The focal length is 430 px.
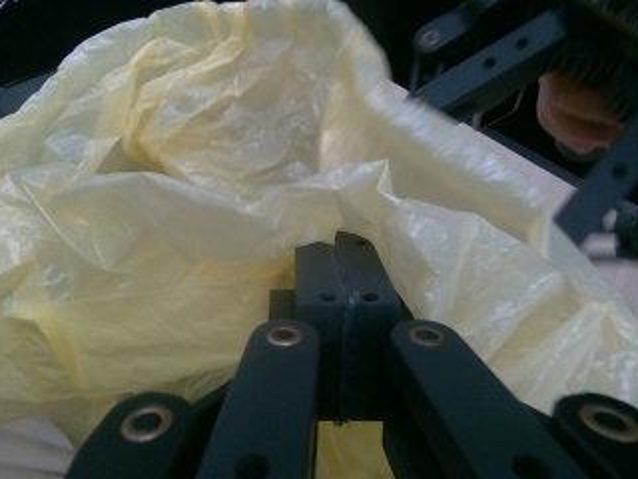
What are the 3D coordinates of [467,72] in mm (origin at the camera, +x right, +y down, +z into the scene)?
(48, -54, 143)

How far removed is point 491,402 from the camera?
0.195 feet

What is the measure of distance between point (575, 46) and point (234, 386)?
0.138 metres

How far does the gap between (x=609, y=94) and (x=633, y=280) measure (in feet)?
1.643

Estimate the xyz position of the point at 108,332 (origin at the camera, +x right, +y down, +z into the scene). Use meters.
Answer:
(-0.056, 0.025, 0.112)

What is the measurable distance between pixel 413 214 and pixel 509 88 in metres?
0.075

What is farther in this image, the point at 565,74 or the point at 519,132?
the point at 519,132

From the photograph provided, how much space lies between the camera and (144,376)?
0.113 metres

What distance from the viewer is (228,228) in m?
0.108

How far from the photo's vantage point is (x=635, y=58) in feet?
0.408

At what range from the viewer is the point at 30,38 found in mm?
569

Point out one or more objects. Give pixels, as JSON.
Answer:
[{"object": "film", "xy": [395, 228]}]

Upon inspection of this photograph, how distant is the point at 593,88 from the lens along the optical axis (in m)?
0.143

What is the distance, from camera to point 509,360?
9.9 centimetres

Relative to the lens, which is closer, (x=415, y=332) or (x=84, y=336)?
(x=415, y=332)

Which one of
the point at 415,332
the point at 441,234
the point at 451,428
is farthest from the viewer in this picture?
the point at 441,234

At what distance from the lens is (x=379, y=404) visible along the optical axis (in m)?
0.083

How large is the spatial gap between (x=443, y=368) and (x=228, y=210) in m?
0.063
